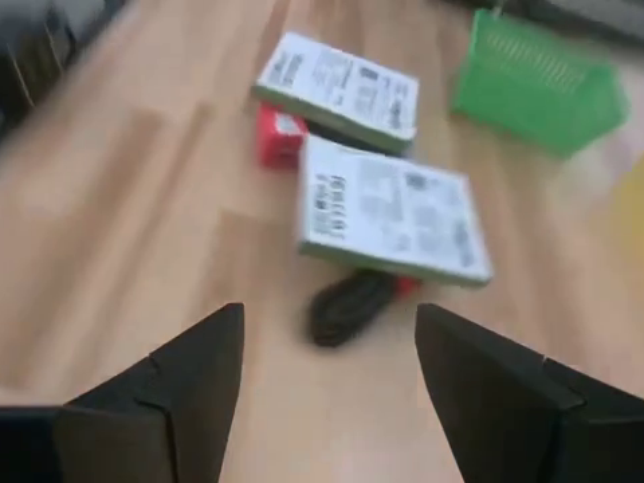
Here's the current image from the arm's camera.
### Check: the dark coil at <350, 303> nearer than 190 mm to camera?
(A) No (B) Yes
(A)

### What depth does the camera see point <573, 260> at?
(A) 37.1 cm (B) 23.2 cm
(A)

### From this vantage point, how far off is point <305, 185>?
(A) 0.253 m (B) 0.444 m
(A)

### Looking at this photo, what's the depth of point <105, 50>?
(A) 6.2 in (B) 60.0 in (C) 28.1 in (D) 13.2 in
(D)

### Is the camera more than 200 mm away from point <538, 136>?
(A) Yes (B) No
(A)

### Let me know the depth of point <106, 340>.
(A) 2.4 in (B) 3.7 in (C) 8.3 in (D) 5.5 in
(C)

